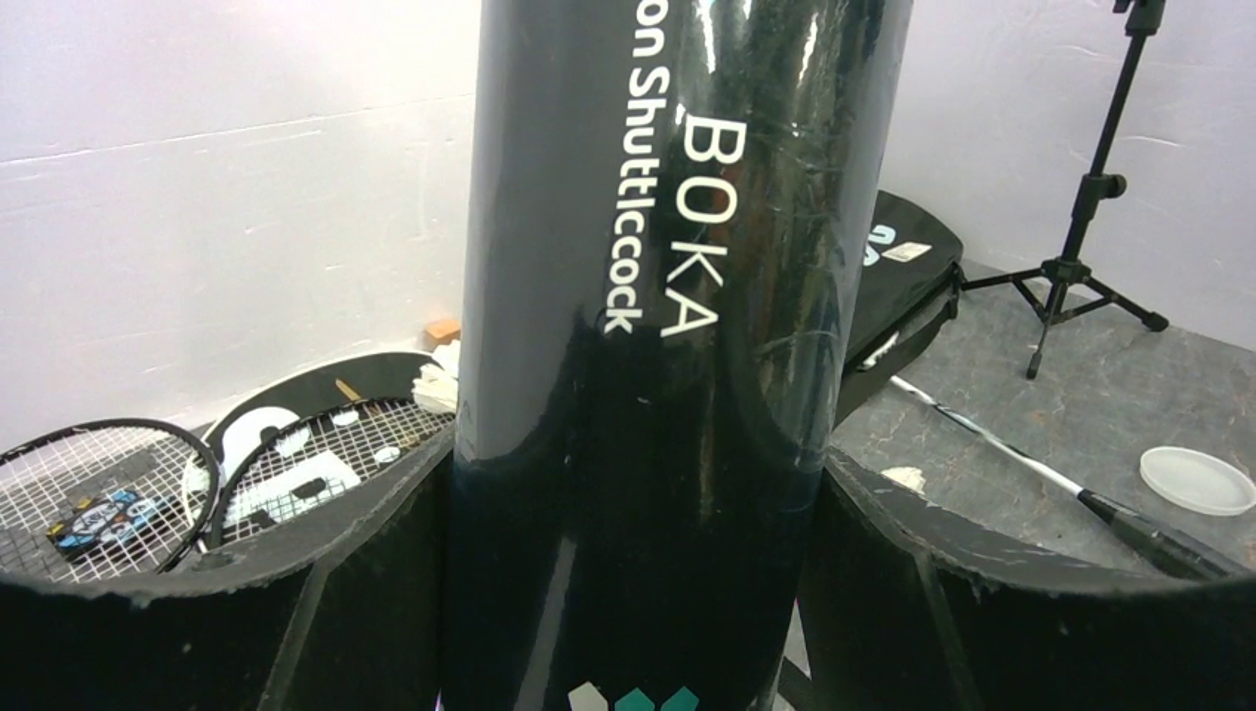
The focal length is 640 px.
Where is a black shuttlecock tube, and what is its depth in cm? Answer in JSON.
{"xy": [682, 119], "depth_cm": 7.6}
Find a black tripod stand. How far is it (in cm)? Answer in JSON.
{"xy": [1061, 270], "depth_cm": 61.4}
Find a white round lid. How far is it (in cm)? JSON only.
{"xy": [1188, 474], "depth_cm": 46.0}
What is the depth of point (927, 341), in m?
0.64
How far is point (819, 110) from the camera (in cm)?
7.8
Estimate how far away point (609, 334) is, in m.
0.08
